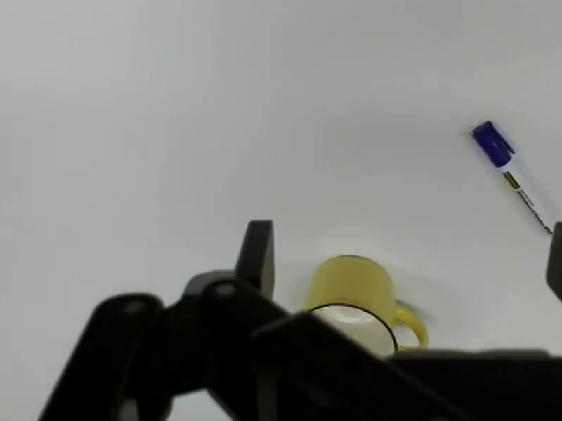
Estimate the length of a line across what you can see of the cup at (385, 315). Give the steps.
True size ≈ 12.7 cm
Endpoints: (316, 269), (426, 342)
Size in the image = sqrt((426 - 316)^2 + (342 - 269)^2) = 132 px
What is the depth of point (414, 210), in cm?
48.7
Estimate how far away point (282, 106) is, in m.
0.462
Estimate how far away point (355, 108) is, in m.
0.453
